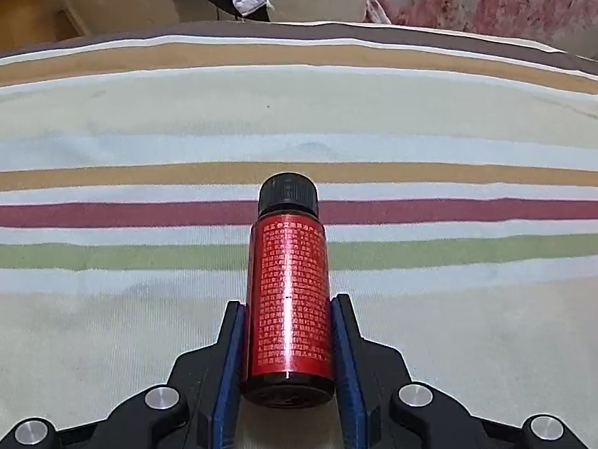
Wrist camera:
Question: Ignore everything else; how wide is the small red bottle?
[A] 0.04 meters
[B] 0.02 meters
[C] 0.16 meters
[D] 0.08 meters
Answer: [B]

